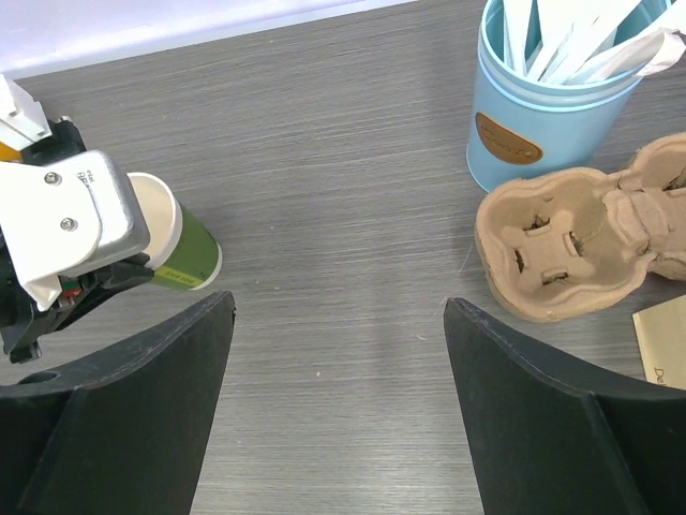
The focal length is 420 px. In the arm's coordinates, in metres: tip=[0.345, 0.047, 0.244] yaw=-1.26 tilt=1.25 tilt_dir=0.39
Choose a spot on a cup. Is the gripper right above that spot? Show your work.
Cup: pixel (184, 252)
Spot straight below the gripper: (401, 372)
Gap right in the image ≈ -0.169 m
Gap up in the image ≈ 0.091 m
Image right, in the arm's axes = (cos(yaw), sin(yaw)) = (cos(-1.26), sin(-1.26)) = (0.306, -0.952)
Image up, in the arm's axes = (-sin(yaw), cos(yaw)) = (0.952, 0.306)
Move = gap right * image right + gap up * image up = -0.169 * (0.306, -0.952) + 0.091 * (0.952, 0.306) = (0.035, 0.189) m
Goal = tip + move = (0.345, 0.047) + (0.035, 0.189) = (0.380, 0.236) m
Length of the move = sqrt(0.035^2 + 0.189^2) = 0.192 m
Lined up (within 0.02 m)? 0.192 >= 0.02, so no
